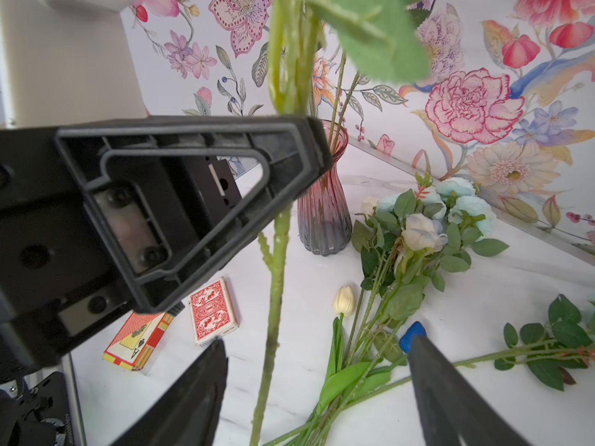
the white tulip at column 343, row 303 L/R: right
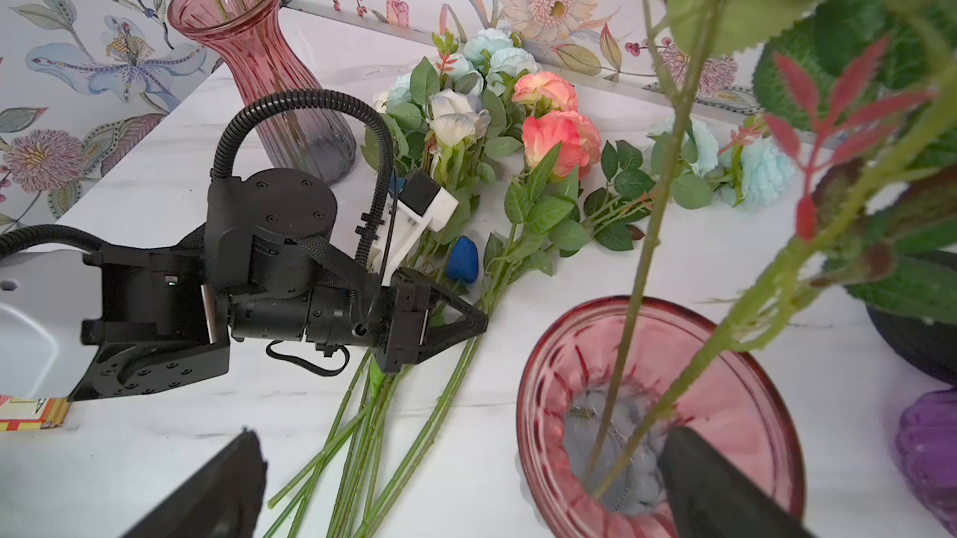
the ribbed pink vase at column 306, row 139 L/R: left
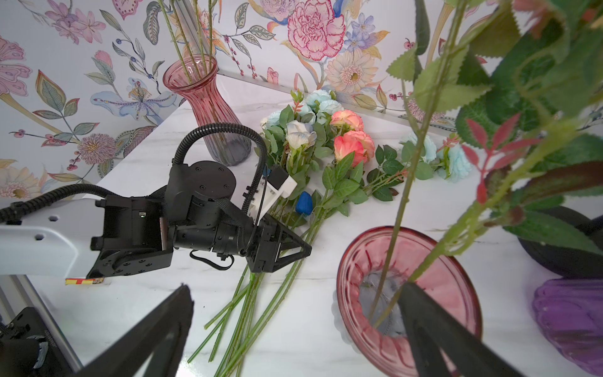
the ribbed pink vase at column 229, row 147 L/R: left
